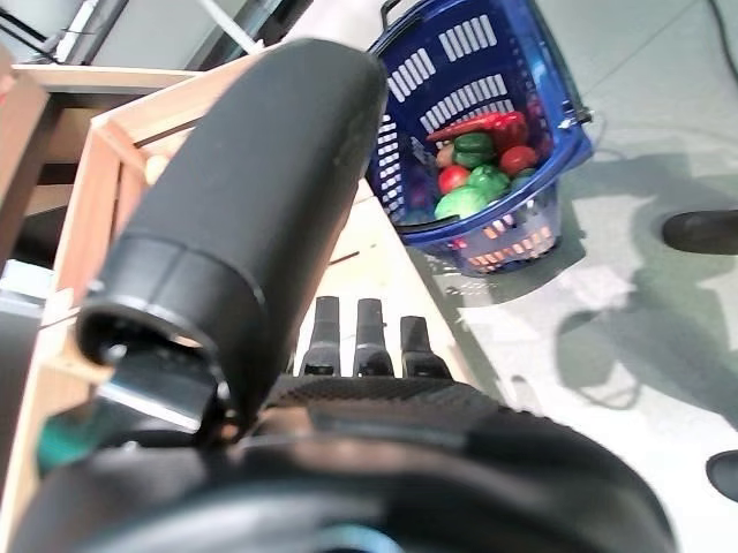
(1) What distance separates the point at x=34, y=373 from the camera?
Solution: 33.6 centimeters
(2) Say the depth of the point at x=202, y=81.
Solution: 59.9 centimeters
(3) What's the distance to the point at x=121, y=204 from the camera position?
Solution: 55.1 centimeters
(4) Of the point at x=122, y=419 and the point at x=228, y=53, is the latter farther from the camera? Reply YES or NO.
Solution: YES
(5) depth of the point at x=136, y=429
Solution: 4.8 centimeters
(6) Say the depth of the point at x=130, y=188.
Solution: 58.9 centimeters
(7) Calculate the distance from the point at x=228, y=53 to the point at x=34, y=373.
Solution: 167.4 centimeters
